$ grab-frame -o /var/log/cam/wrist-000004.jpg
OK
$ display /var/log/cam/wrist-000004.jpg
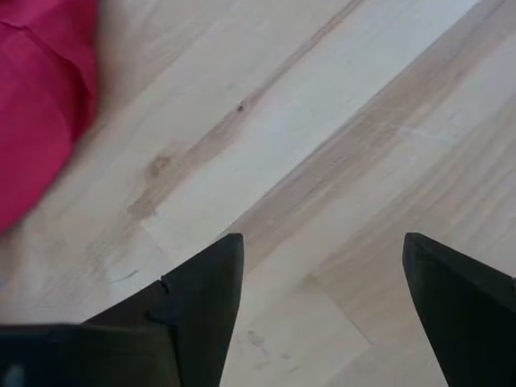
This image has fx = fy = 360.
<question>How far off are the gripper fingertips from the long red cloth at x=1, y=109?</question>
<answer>8.6 inches</answer>
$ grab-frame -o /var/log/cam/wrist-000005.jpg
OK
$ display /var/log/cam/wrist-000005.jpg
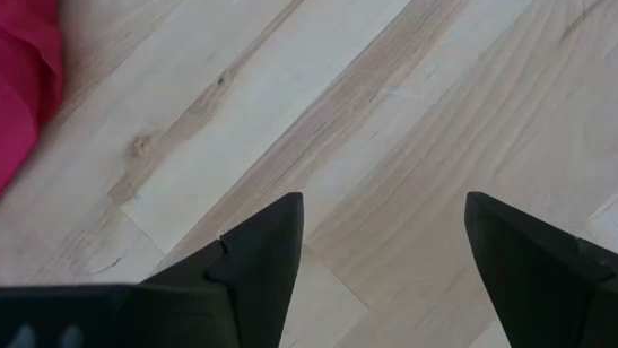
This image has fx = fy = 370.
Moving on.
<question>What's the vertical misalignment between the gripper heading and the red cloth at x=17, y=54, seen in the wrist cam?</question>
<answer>up: 1.5 inches</answer>
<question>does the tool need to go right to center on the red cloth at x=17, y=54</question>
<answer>no</answer>
